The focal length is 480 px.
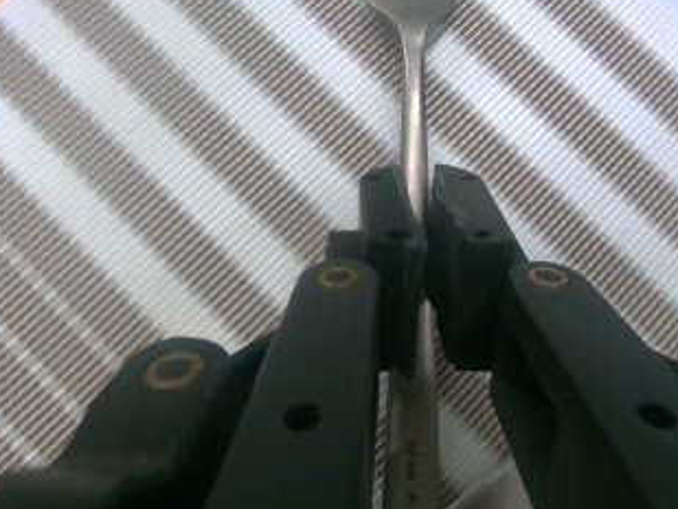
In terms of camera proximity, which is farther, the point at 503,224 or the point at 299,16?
the point at 299,16

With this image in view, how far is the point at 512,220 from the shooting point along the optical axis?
114 millimetres

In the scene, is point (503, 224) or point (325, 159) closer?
point (503, 224)

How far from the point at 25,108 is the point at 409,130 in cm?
9.5

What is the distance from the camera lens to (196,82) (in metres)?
0.124

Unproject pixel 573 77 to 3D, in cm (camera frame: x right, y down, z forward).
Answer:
(6.1, -4.6, 11.8)

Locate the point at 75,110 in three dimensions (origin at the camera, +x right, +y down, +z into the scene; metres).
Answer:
(-0.065, -0.036, 0.124)

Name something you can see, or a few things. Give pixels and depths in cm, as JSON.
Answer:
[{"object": "metal spoon", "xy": [417, 110], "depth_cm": 11.7}]

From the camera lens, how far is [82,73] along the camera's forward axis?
0.412 ft

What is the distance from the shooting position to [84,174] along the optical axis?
12.2 centimetres

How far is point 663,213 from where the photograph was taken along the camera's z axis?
113mm

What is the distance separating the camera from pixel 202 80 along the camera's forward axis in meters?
0.124

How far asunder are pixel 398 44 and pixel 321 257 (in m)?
0.059

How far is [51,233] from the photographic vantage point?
12.1 centimetres

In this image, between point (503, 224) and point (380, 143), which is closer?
point (503, 224)

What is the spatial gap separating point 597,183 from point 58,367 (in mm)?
138

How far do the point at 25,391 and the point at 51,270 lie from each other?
28 mm

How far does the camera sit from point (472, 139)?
118 millimetres
